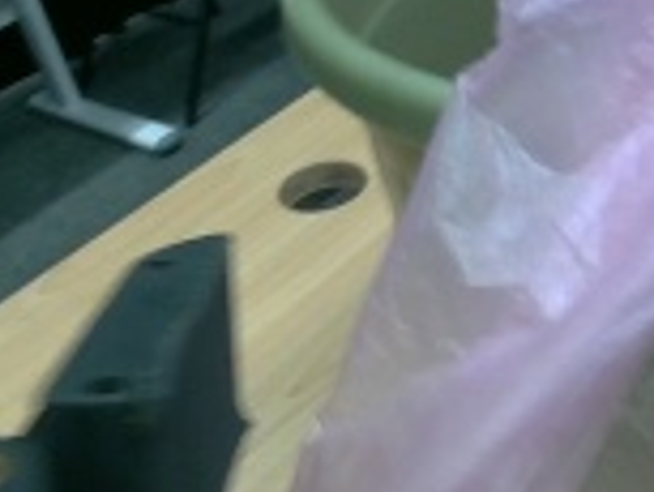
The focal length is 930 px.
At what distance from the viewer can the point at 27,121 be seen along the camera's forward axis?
217.3 cm

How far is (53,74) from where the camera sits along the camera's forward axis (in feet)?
6.864

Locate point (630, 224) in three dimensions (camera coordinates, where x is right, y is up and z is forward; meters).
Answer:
(0.033, 0.002, 0.098)

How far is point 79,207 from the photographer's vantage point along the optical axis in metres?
1.838

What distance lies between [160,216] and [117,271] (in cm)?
4.8

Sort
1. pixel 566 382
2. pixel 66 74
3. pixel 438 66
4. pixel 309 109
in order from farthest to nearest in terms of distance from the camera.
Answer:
1. pixel 66 74
2. pixel 309 109
3. pixel 438 66
4. pixel 566 382

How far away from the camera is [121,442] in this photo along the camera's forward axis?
0.243ft

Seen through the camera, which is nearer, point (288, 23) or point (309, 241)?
point (288, 23)

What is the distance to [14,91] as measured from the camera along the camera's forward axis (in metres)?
2.249

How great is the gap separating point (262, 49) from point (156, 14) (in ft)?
1.255

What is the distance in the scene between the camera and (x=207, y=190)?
0.535 m

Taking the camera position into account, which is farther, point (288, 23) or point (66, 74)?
point (66, 74)

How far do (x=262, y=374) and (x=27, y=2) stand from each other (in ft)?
5.908

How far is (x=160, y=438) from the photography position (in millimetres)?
75

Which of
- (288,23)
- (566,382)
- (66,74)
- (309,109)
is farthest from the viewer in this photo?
(66,74)

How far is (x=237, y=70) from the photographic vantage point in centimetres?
216.0

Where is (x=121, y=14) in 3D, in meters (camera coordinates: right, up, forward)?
(-0.503, 0.569, 2.367)

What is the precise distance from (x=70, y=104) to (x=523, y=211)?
210.8 cm

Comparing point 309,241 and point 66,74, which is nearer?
point 309,241

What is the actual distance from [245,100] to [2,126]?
0.587 metres

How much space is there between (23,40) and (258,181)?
1883 millimetres

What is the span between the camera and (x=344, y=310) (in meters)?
0.424

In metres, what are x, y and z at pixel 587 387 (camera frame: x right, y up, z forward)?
(0.026, -0.014, 0.092)
